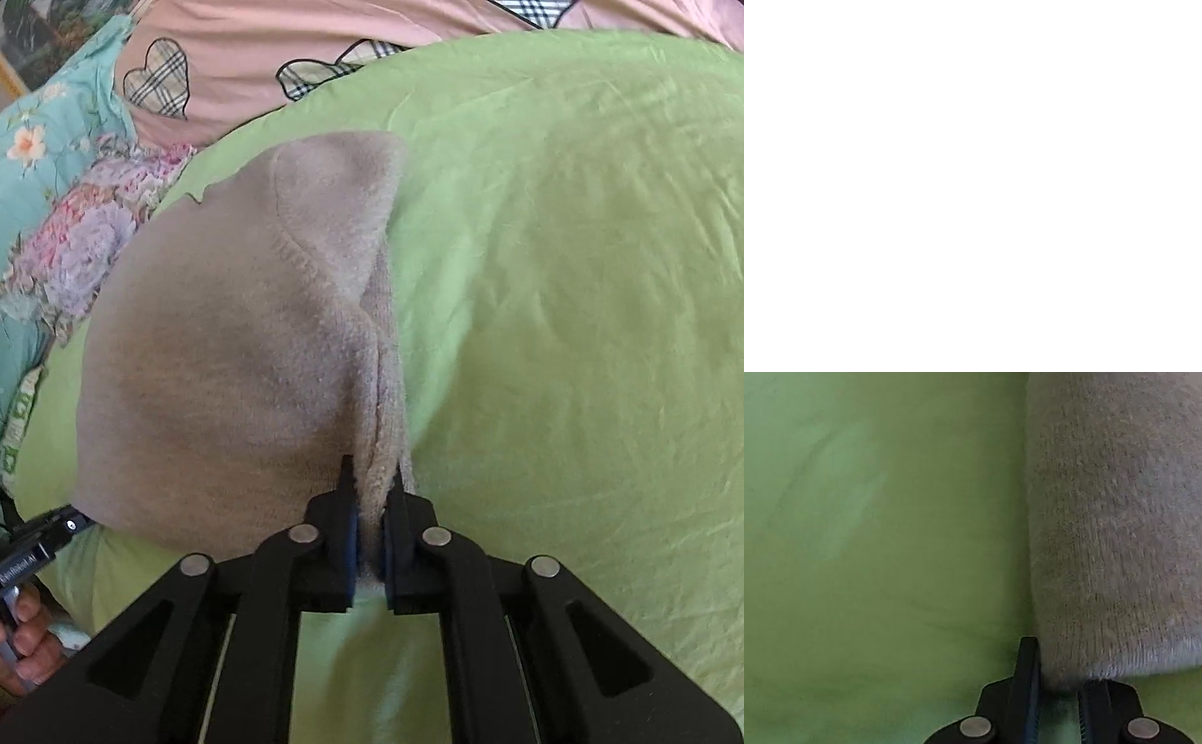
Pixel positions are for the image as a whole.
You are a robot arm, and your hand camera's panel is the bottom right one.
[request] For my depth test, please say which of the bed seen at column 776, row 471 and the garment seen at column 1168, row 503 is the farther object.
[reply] The bed.
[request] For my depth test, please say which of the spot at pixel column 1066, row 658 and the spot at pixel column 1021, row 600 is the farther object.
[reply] The spot at pixel column 1021, row 600.
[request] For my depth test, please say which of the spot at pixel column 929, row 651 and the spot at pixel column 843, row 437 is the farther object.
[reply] The spot at pixel column 843, row 437.
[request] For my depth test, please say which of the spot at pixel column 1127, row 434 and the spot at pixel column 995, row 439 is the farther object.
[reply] The spot at pixel column 995, row 439.
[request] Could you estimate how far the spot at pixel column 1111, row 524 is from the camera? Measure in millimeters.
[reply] 111 mm.
